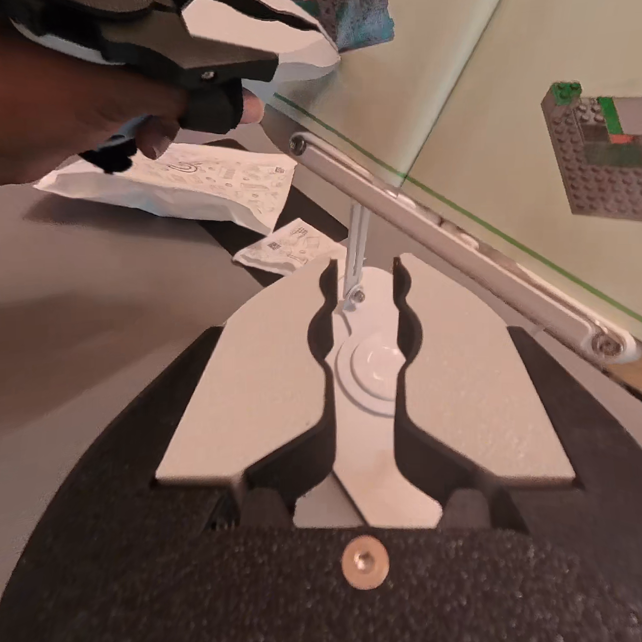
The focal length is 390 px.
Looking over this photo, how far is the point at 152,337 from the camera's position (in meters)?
0.337

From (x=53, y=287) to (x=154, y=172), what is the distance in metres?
0.145

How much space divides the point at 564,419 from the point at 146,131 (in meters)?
0.227

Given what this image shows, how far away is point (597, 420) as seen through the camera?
69 millimetres

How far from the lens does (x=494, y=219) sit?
6.97 inches

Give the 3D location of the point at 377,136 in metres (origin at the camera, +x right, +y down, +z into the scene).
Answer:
(0.030, -0.097, 0.197)

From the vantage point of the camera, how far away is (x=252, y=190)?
448 mm

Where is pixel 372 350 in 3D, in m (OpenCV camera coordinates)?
(0.047, 0.024, 0.342)

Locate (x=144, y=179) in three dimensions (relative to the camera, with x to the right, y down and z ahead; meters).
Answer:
(-0.161, -0.133, 0.376)

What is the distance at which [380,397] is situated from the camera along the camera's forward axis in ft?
1.033

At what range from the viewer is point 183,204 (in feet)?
1.317

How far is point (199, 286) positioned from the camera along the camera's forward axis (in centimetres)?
37.8

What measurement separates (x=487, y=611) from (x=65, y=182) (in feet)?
1.456

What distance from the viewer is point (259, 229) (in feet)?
1.298

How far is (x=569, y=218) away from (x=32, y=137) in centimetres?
23.5

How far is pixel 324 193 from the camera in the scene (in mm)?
503
